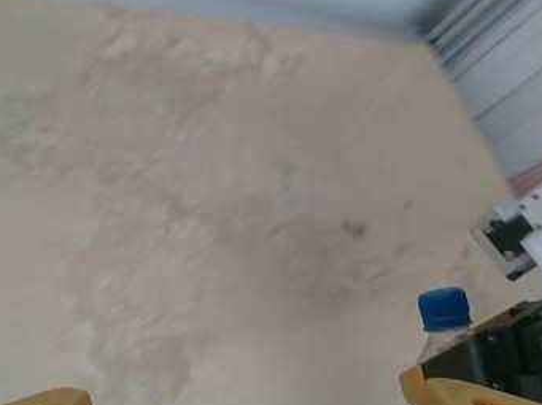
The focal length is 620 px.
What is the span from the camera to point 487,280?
70.7 centimetres

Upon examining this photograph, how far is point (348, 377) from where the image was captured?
53.3cm

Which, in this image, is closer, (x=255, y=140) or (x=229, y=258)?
(x=229, y=258)

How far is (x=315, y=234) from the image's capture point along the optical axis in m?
0.595

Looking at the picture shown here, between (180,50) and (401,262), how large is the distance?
1.025ft

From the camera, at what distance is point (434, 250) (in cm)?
68.4

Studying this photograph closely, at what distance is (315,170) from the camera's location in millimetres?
641

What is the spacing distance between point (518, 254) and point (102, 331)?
0.276 m

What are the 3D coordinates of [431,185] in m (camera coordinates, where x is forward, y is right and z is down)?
(0.742, 0.190, -0.021)

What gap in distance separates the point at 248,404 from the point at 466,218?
397mm

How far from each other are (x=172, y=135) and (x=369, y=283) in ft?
0.768

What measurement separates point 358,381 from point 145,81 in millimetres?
329

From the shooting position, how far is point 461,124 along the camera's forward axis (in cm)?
85.4

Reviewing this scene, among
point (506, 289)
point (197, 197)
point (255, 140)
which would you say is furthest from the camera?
point (506, 289)

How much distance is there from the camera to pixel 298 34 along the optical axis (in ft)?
2.452

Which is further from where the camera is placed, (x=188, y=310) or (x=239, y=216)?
(x=239, y=216)

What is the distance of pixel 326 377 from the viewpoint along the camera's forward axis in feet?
1.706

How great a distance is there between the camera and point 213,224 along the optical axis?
0.533m

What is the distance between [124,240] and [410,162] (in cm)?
39.2

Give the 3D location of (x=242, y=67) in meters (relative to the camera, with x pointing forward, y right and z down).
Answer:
(0.659, -0.031, -0.144)

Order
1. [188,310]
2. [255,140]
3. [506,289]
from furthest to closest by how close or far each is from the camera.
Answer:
[506,289] > [255,140] > [188,310]

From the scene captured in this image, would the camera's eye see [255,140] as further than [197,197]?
Yes

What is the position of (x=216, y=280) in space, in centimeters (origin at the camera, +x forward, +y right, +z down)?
(50.7, -4.4, 6.3)
